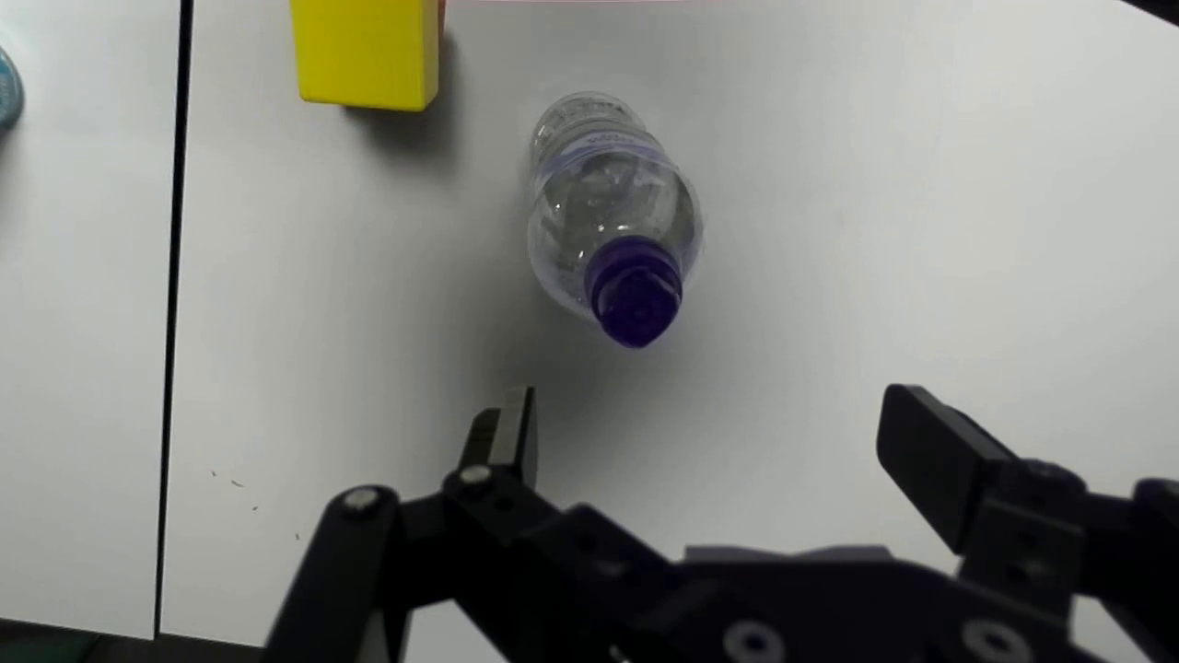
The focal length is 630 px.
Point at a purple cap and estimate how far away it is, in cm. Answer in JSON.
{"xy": [632, 273], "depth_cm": 19.8}
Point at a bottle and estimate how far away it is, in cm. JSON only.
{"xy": [615, 228], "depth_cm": 23.0}
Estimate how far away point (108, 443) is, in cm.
49.9
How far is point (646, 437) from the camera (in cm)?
53.2
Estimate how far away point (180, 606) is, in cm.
59.0
